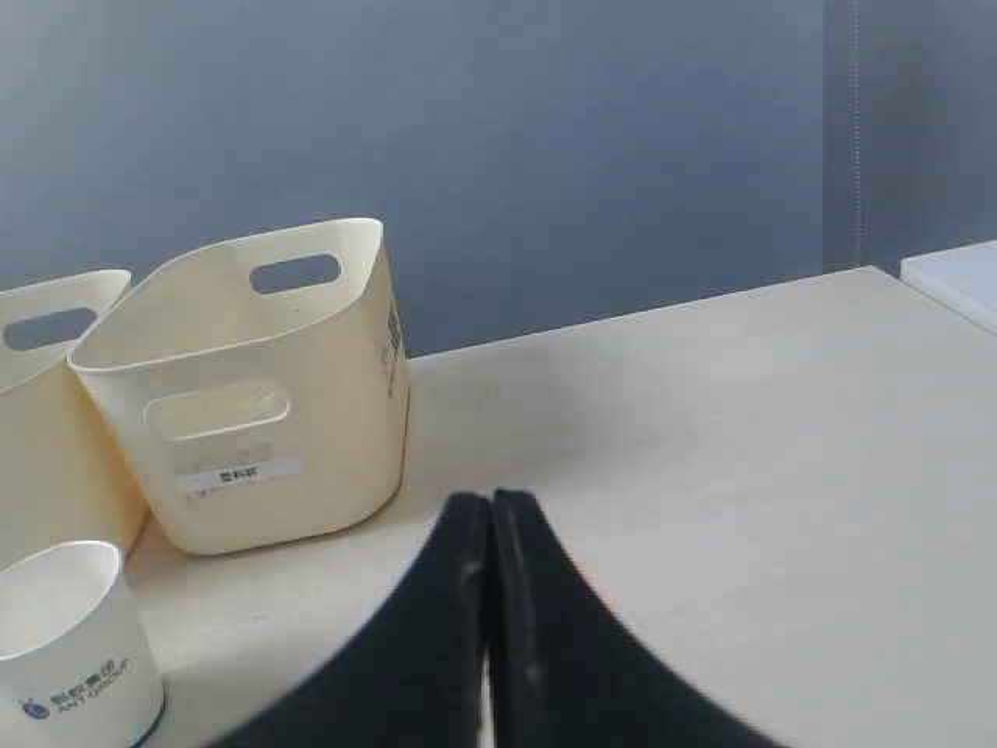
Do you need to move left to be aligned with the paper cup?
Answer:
Yes
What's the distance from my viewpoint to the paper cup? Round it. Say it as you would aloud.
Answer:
Thirteen inches
